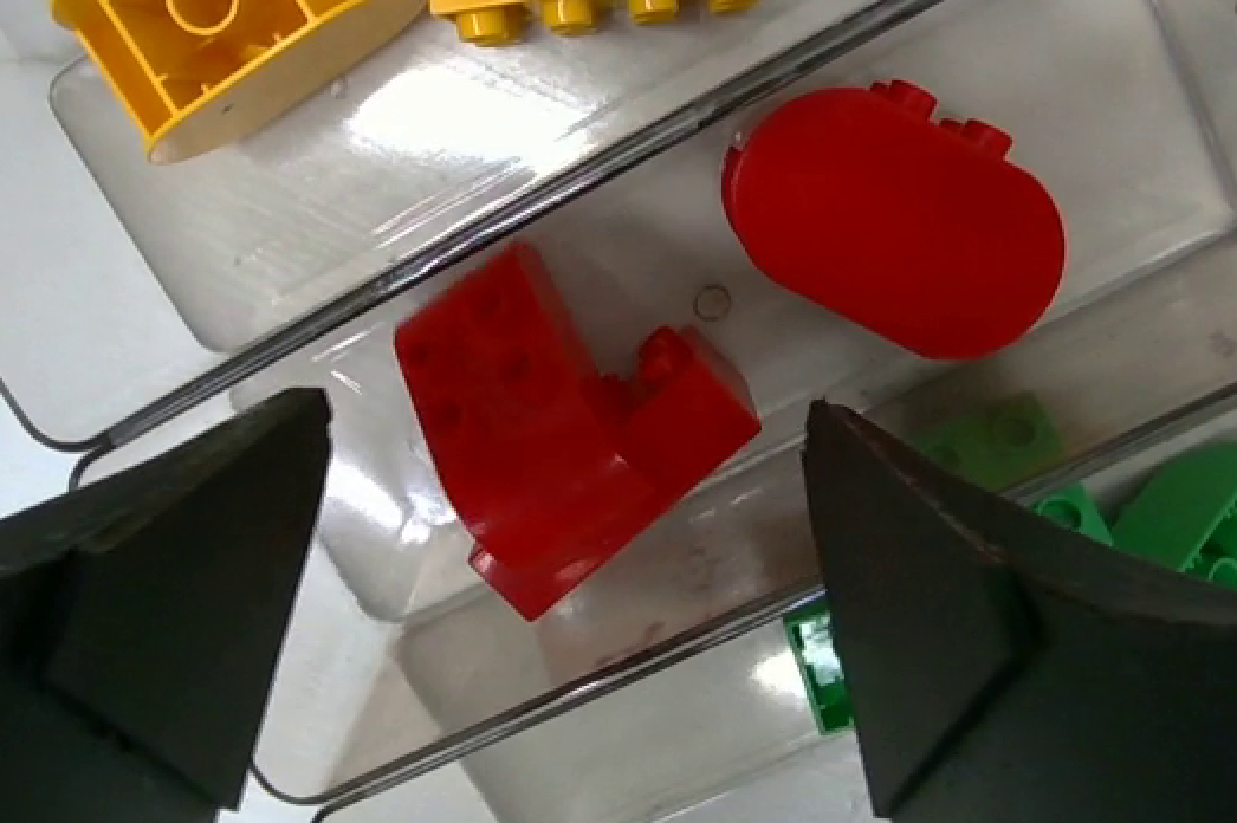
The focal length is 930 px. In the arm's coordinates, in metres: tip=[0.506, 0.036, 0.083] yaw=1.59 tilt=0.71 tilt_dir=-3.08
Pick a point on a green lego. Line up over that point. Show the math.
Green lego: at (1221, 514)
Where the gripper would land: (570, 386)
Gap right in the image ≈ 0.130 m
Gap up in the image ≈ -0.028 m
Image right, in the arm's axes = (cos(yaw), sin(yaw)) = (cos(1.59), sin(1.59)) = (-0.019, 1.000)
Image up, in the arm's axes = (-sin(yaw), cos(yaw)) = (-1.000, -0.019)
Move = gap right * image right + gap up * image up = 0.130 * (-0.019, 1.000) + (-0.028) * (-1.000, -0.019) = (0.026, 0.131) m
Goal = tip + move = (0.506, 0.036) + (0.026, 0.131) = (0.532, 0.167) m
Distance to move = sqrt(0.026^2 + 0.131^2) = 0.134 m
Already lined up (within 0.02 m)? 0.134 >= 0.02, so no
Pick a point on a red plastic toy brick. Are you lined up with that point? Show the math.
Red plastic toy brick: at (899, 218)
Where the gripper would land: (570, 386)
Gap right in the image ≈ 0.060 m
Gap up in the image ≈ 0.032 m
Image right, in the arm's axes = (cos(yaw), sin(yaw)) = (cos(1.59), sin(1.59)) = (-0.019, 1.000)
Image up, in the arm's axes = (-sin(yaw), cos(yaw)) = (-1.000, -0.019)
Move = gap right * image right + gap up * image up = 0.060 * (-0.019, 1.000) + 0.032 * (-1.000, -0.019) = (-0.033, 0.059) m
Goal = tip + move = (0.506, 0.036) + (-0.033, 0.059) = (0.473, 0.095) m
Distance to move = sqrt((-0.033)^2 + 0.059^2) = 0.068 m
Lined up (within 0.02 m)? 0.068 >= 0.02, so no
